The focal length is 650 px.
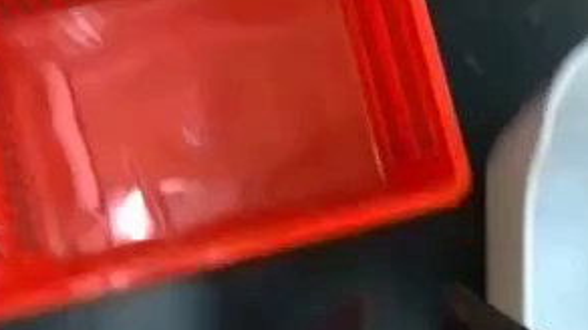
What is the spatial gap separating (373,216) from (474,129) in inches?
3.16

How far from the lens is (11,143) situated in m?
0.244

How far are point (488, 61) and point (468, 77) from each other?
0.034ft

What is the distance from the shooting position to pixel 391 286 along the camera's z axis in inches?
9.49

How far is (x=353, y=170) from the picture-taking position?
24.4 centimetres

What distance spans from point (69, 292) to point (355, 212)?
0.268ft

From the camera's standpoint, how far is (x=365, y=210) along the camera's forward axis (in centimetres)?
19.0

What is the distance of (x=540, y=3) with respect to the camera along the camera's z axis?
0.834ft

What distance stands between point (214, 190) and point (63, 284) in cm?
7.1

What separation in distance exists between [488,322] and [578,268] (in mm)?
178

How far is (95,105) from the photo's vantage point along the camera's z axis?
9.78 inches

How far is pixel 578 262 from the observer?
0.804 feet

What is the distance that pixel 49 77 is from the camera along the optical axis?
25.0cm

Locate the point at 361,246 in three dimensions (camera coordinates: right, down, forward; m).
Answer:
(0.025, 0.030, 0.243)

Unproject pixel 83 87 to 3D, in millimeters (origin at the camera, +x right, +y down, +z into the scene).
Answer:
(-75, -27, 249)

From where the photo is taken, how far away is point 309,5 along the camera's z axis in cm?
25.3

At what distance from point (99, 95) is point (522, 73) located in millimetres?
158

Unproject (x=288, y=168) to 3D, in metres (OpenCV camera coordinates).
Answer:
(-0.001, 0.001, 0.244)
